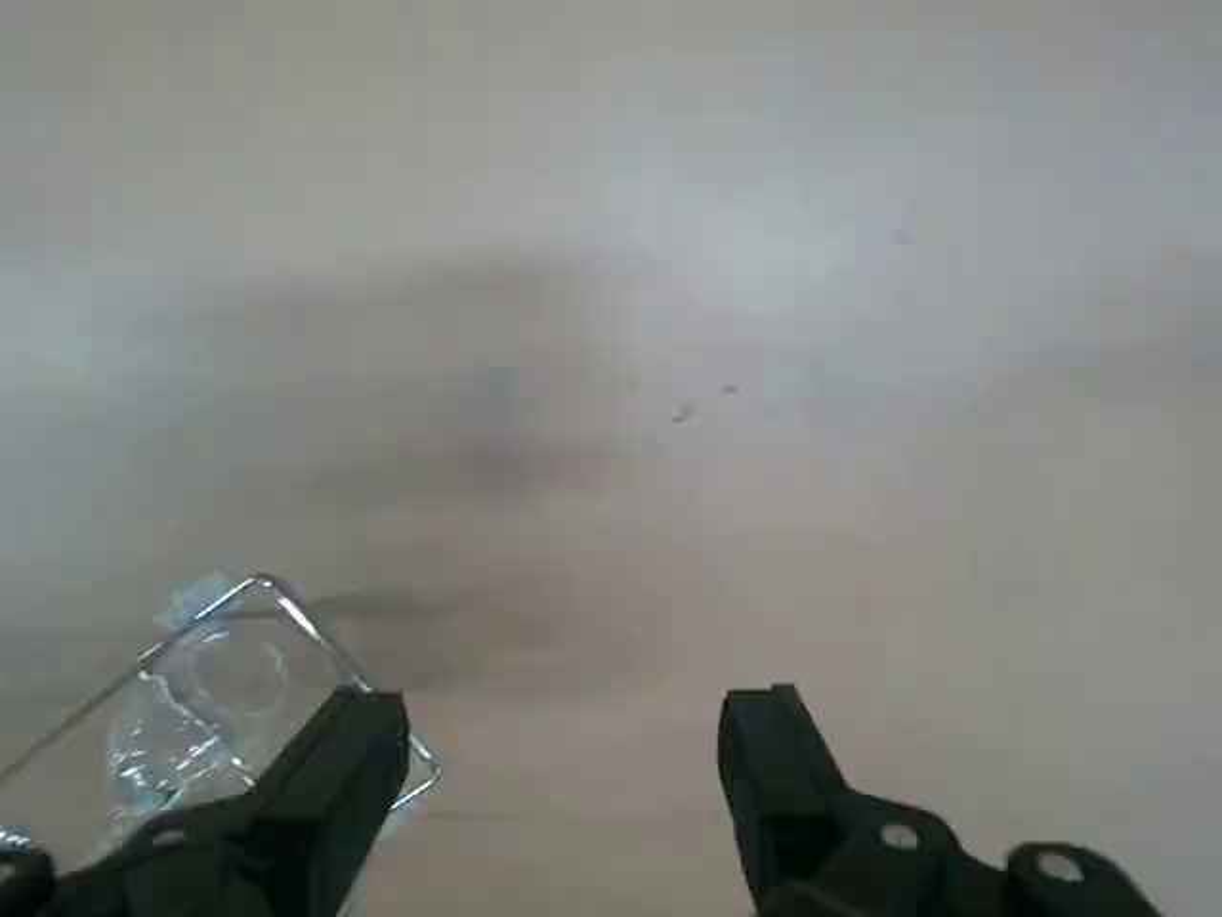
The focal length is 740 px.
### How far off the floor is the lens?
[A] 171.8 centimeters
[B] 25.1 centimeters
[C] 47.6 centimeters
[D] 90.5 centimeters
C

